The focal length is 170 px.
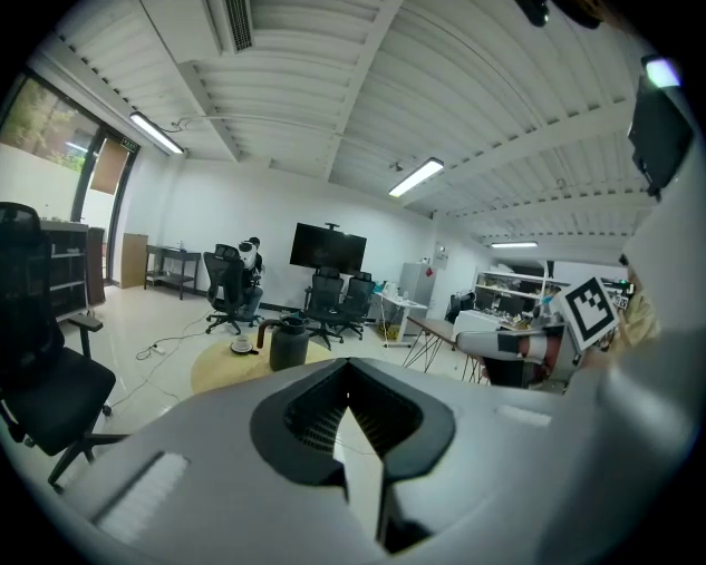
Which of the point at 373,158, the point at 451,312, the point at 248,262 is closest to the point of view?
the point at 248,262

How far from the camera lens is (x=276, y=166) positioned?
2.825 meters

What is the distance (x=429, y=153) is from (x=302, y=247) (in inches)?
94.31

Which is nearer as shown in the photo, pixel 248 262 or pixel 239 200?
pixel 248 262

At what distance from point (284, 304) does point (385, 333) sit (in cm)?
198.1

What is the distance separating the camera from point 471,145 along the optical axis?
1.459m

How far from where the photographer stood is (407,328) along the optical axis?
322.3 centimetres

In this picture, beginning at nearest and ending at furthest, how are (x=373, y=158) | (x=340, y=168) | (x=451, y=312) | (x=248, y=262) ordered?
(x=248, y=262)
(x=373, y=158)
(x=340, y=168)
(x=451, y=312)

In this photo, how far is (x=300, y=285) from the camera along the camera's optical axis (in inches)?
125.90

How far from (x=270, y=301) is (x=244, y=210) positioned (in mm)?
1837

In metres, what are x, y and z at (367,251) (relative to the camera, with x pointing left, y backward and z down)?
(-0.298, -3.425, -0.646)

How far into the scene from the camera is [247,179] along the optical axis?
2.662 meters

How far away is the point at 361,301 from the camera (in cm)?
308.8

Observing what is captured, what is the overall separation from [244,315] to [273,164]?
2.948 metres

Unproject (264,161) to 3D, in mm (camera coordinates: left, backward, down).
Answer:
(1756, -2698, -2426)

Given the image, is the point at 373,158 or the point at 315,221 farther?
the point at 315,221

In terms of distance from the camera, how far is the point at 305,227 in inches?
104.39

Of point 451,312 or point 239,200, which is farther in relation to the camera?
point 451,312

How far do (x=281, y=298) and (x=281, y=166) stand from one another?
2.666m

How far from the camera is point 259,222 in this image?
2844 mm

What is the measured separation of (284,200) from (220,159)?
1.729 metres

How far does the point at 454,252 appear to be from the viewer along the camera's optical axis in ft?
12.836

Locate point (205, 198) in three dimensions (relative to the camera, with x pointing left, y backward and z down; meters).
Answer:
(2.871, -2.458, -1.631)
